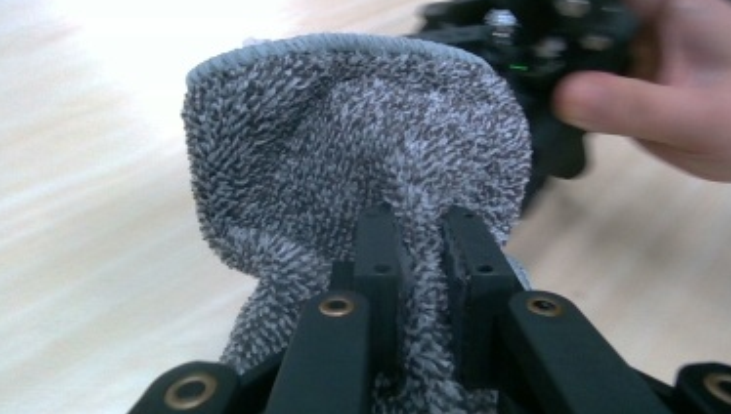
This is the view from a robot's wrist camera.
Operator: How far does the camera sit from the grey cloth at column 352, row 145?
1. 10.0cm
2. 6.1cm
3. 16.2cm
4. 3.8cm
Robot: 1.
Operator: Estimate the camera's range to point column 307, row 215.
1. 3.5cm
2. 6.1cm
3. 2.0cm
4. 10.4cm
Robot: 4.
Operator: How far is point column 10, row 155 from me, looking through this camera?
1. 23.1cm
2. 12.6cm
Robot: 1.
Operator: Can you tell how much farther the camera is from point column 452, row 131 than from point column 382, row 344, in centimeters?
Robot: 2.3cm
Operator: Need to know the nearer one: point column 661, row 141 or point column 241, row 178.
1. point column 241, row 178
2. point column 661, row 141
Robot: 1.
